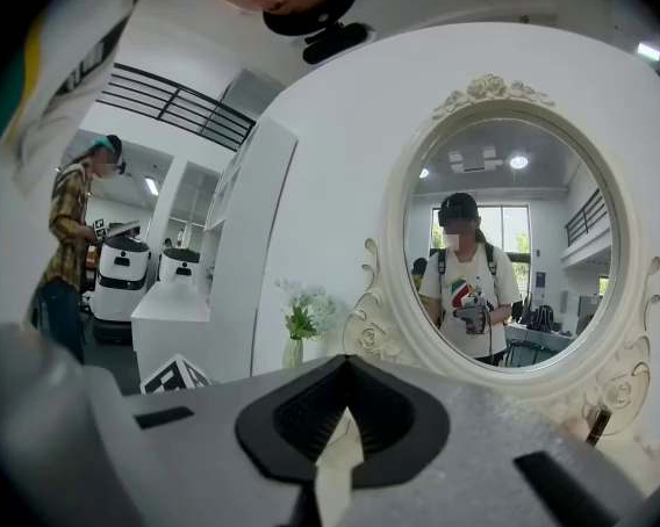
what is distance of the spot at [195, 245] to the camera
Around 3.098 m
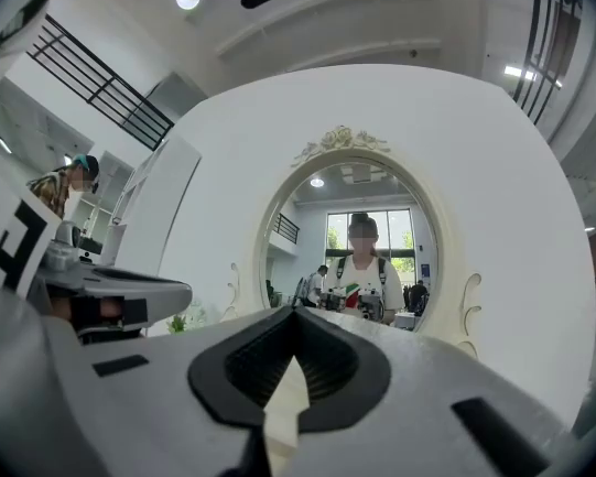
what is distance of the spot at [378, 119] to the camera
Around 0.444 m
